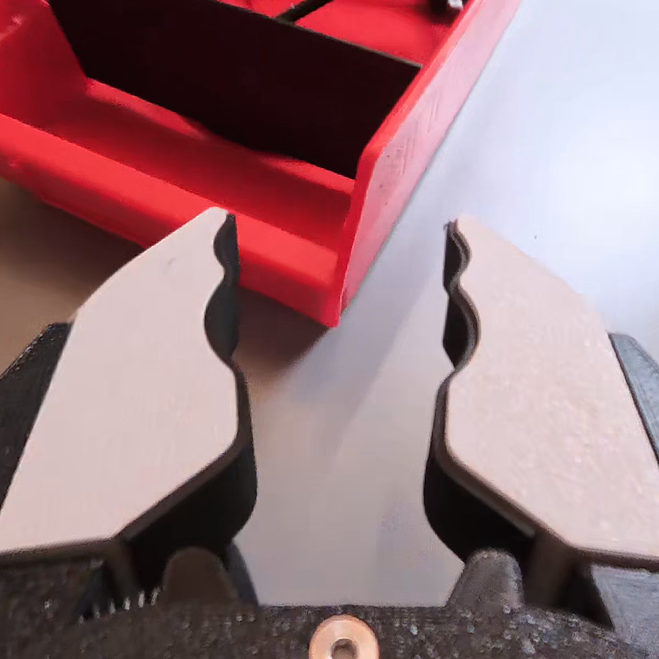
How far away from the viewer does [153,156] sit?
0.898 feet

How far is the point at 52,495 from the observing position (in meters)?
0.070

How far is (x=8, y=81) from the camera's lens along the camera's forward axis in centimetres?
25.4

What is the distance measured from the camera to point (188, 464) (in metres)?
0.073

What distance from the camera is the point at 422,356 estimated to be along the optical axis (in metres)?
0.229

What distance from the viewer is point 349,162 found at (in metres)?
0.245
